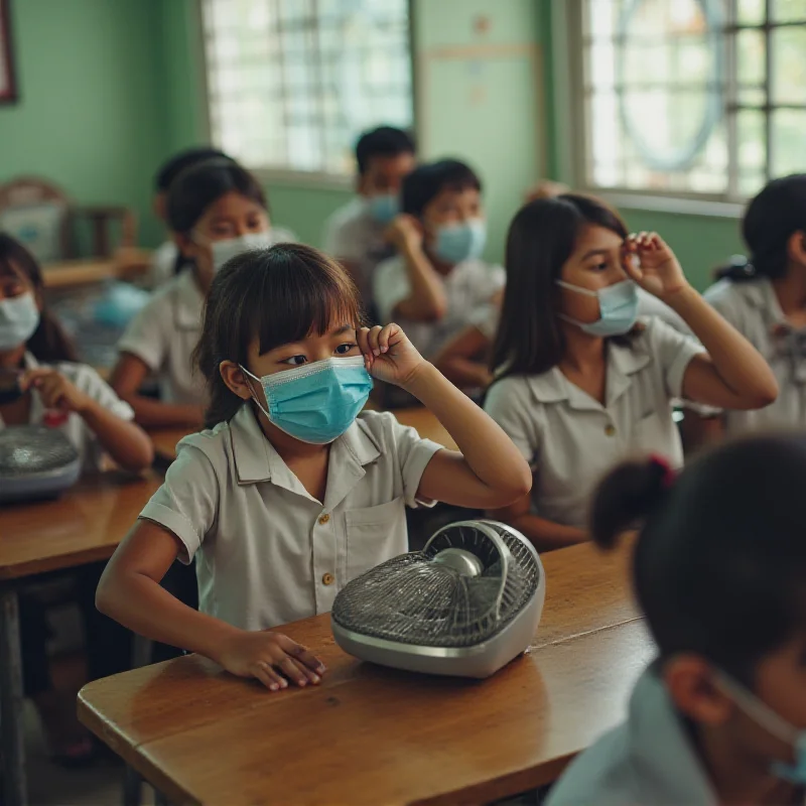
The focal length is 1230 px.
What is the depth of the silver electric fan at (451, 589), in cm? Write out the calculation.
Endpoints: (333, 601), (544, 601)
Real span ~ 24.7 cm
Span in the image = 544 - 333 = 211 px
Distance = focal length * real span / span in the image = 1230 * 24.7 / 211 = 144.0 cm
